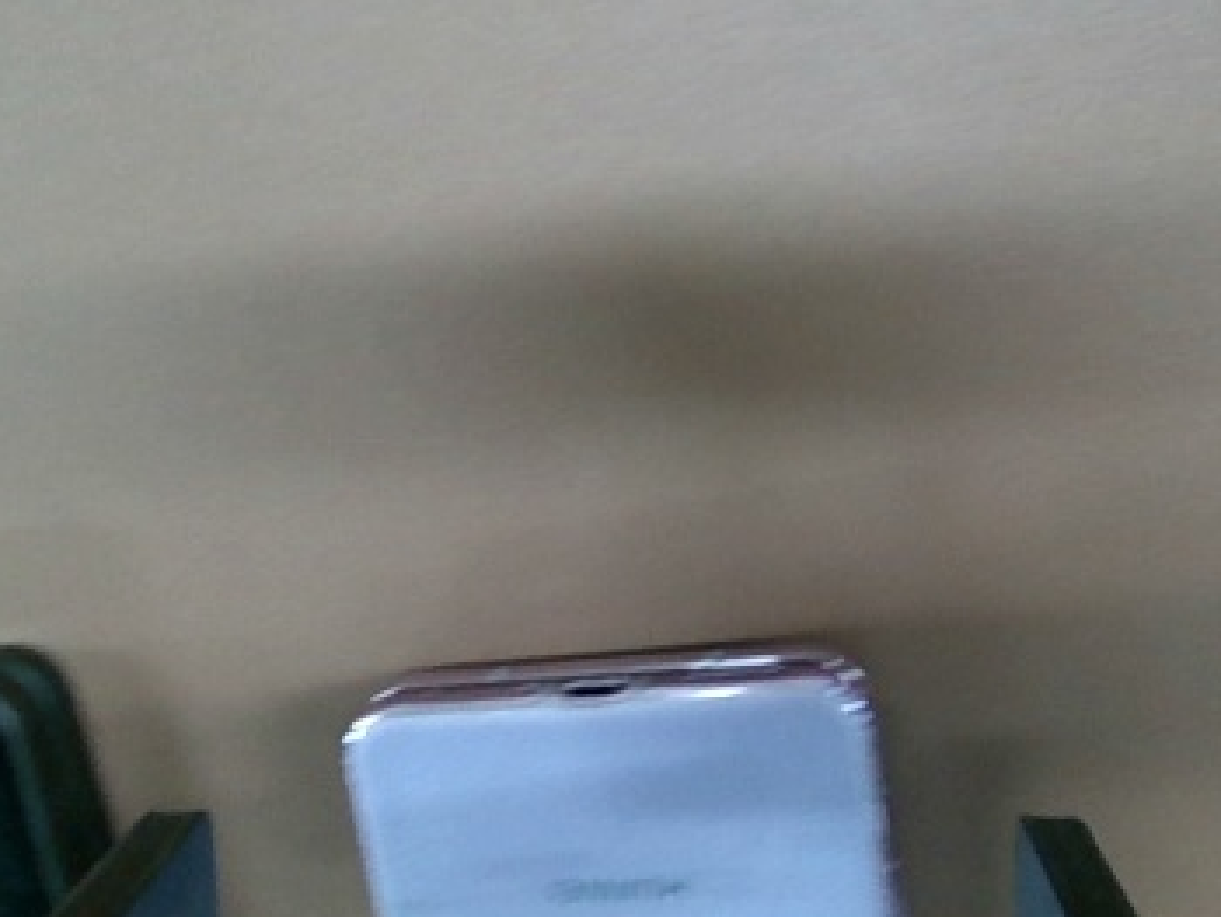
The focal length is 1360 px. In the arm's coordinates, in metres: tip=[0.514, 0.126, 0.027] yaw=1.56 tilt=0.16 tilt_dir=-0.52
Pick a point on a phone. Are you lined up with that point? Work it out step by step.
Phone: pixel (626, 852)
Spot straight below the gripper: (639, 752)
Offset right in the image ≈ -0.002 m
Offset up in the image ≈ -0.015 m
Image right, in the arm's axes = (cos(yaw), sin(yaw)) = (cos(1.56), sin(1.56)) = (0.011, 1.000)
Image up, in the arm's axes = (-sin(yaw), cos(yaw)) = (-1.000, 0.011)
Move = offset right * image right + offset up * image up = -0.002 * (0.011, 1.000) + (-0.015) * (-1.000, 0.011) = (0.015, -0.002) m
New position = tip + move = (0.514, 0.126) + (0.015, -0.002) = (0.529, 0.124) m
Length of the move = sqrt(0.015^2 + (-0.002)^2) = 0.015 m
Lined up (within 0.02 m)? 0.015 < 0.02, so yes
